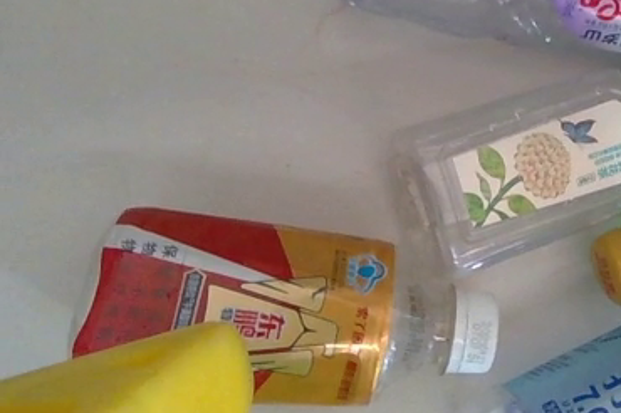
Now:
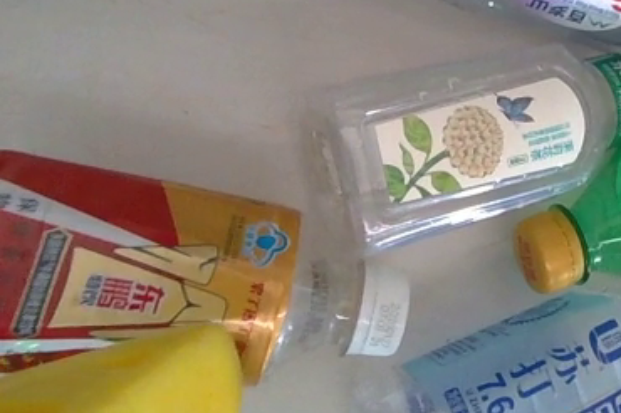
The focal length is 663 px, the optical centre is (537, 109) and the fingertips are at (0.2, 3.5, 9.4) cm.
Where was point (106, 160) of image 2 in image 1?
[228, 210]
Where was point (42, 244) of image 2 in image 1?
[183, 283]
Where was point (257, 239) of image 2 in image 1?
[358, 269]
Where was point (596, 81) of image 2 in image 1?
out of view
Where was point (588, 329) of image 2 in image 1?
out of view
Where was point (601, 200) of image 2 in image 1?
out of view
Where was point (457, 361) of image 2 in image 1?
[551, 377]
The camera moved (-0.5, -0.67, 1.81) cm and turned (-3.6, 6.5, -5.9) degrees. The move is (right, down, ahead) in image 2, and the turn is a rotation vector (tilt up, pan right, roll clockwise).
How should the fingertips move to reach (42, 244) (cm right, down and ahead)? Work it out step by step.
In image 1: (183, 283)
Lens distortion: small
Corrected for the turn = (183, 283) rotated by (3.6, -6.5, 5.9) degrees = (70, 207)
Disparity in y = 207 - 244 = -37 px
Pixels from centre = 207 - 109 = 98 px
Depth = (focal length * move down - pixels from centre * move ahead) / disparity = (663 * (-0.67) - 98 * 1.81) / (-37) = (-444.21 - 177.38) / (-37) = -621.59 / (-37) = 16.8 cm
Right of the camera ~ -12.7 cm
Down from the camera ~ 3.5 cm
Offset = (right, down, depth) - fingertips = (-12.7, 3.5, 16.8) - (0.2, 3.5, 9.4) = (-12.9, 0.0, 7.4) cm
Is that point where the fingertips would close? no
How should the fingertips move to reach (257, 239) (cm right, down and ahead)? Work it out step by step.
In image 1: (358, 269)
Lens distortion: small
Corrected for the turn = (358, 269) rotated by (3.6, -6.5, 5.9) degrees = (263, 207)
Disparity in y = 207 - 239 = -32 px
Pixels from centre = 207 - 109 = 98 px
Depth = (focal length * move down - pixels from centre * move ahead) / disparity = (663 * (-0.67) - 98 * 1.81) / (-32) = (-444.21 - 177.38) / (-32) = -621.59 / (-32) = 19.4 cm
Right of the camera = (x - centre x) * depth / focal length = (257 - 537) * 19.4 / 663 = -8.2 cm
Down from the camera = (y - centre y) * depth / focal length = (239 - 109) * 19.4 / 663 = 3.8 cm
Offset = (right, down, depth) - fingertips = (-8.2, 3.8, 19.4) - (0.2, 3.5, 9.4) = (-8.4, 0.3, 10.0) cm
Is that point where the fingertips would close? no
